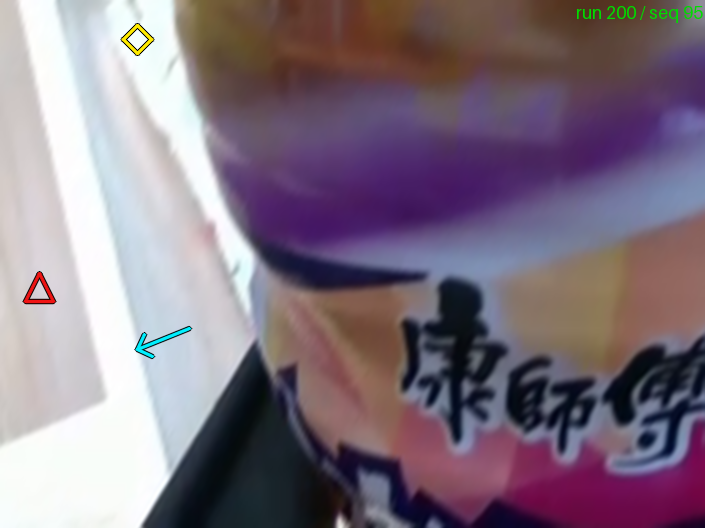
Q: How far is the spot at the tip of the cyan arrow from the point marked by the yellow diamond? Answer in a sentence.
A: Measured in 3D, the distance from the spot at the tip of the cyan arrow to the point marked by the yellow diamond is 16.6 cm.
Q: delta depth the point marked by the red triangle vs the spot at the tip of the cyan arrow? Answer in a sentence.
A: The extra depth of the point marked by the red triangle over the spot at the tip of the cyan arrow is 69.4 cm.
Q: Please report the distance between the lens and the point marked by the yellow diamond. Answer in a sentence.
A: The point marked by the yellow diamond has a depth from the camera of 45.3 cm.
